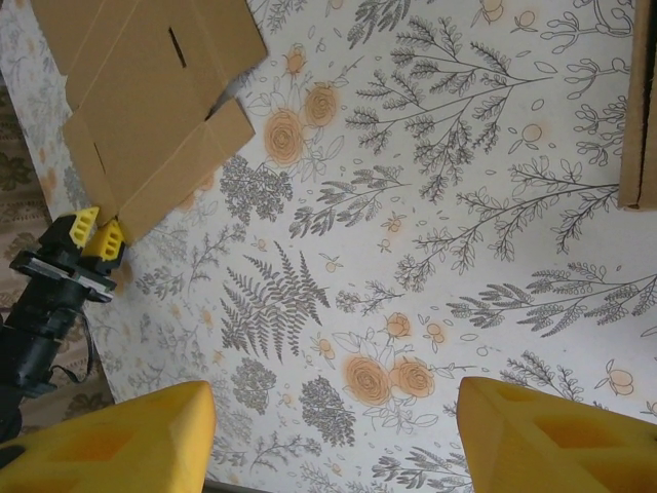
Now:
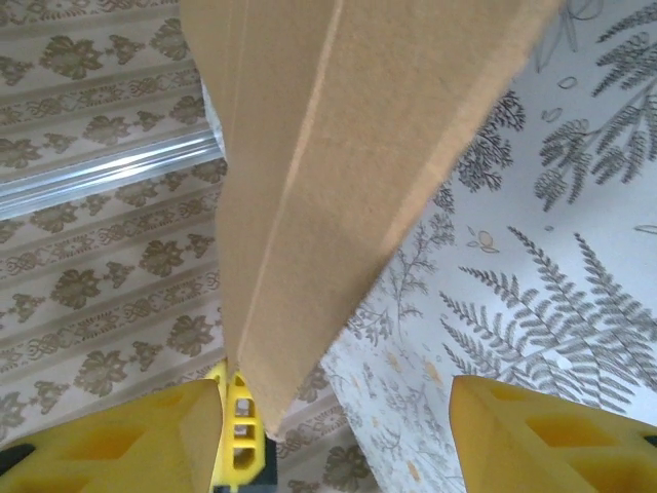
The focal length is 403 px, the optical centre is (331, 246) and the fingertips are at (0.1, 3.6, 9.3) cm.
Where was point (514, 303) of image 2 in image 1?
[267, 278]
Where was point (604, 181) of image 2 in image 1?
[313, 233]
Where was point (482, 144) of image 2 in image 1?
[272, 199]
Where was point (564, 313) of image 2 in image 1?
[288, 284]
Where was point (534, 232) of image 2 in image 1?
[284, 246]
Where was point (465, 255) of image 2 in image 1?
[248, 249]
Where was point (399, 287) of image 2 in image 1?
[198, 260]
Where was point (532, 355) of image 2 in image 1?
[270, 305]
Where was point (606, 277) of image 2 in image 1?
[306, 270]
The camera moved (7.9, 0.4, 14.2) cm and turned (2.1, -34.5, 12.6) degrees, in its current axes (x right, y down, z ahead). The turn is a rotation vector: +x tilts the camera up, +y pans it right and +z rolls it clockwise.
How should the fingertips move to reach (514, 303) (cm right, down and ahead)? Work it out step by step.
Match in image 1: (267, 278)
Lens distortion: small
Corrected for the turn = (267, 278) rotated by (-2.1, 34.5, -12.6) degrees = (533, 283)
Shift in y = 283 - 303 = -20 px
Pixels from centre = 283 - 246 = 37 px
Depth = (focal length × move down - pixels from centre × move ahead) / shift = (403 × 0.4 - 37 × 14.2) / (-20) = (161.2 - 525.4) / (-20) = -364.2 / (-20) = 18.2 cm
Right of the camera = (x - centre x) × depth / focal length = (514 - 331) × 18.2 / 403 = 8.3 cm
Down from the camera = (y - centre y) × depth / focal length = (303 - 246) × 18.2 / 403 = 2.6 cm
Offset = (right, down, depth) - fingertips = (8.3, 2.6, 18.2) - (0.1, 3.6, 9.3) = (8.2, -1.0, 8.9) cm
Would the fingertips close on that exact spot? no
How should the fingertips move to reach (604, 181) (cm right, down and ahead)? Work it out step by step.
Match in image 1: (313, 233)
Lens distortion: small
Corrected for the turn = (313, 233) rotated by (-2.1, 34.5, -12.6) degrees = (579, 222)
Shift in y = 222 - 181 = 41 px
Pixels from centre = 222 - 246 = -24 px
Depth = (focal length × move down - pixels from centre × move ahead) / shift = (403 × 0.4 - (-24) × 14.2) / 41 = (161.2 - (-340.8)) / 41 = 502 / 41 = 12.2 cm
Right of the camera = (x - centre x) × depth / focal length = (604 - 331) × 12.2 / 403 = 8.3 cm
Down from the camera = (y - centre y) × depth / focal length = (181 - 246) × 12.2 / 403 = -2.0 cm
Offset = (right, down, depth) - fingertips = (8.3, -2.0, 12.2) - (0.1, 3.6, 9.3) = (8.2, -5.6, 2.9) cm
Would the fingertips close on that exact spot? no
